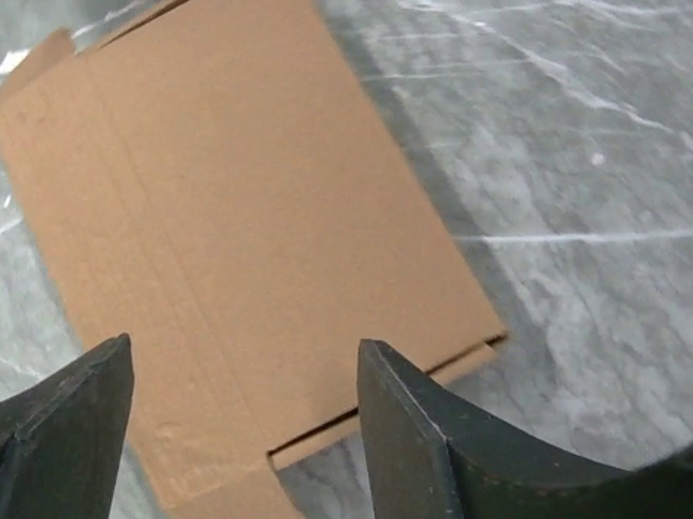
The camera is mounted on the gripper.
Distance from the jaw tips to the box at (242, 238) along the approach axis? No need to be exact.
3 inches
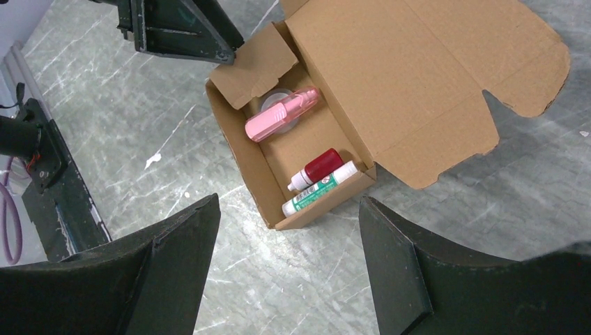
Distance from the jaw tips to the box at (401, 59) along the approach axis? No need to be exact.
5 inches
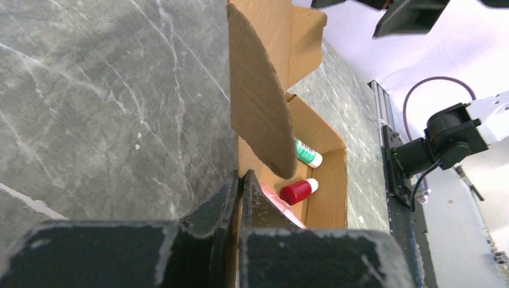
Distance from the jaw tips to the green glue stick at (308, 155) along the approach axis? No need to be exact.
4 inches
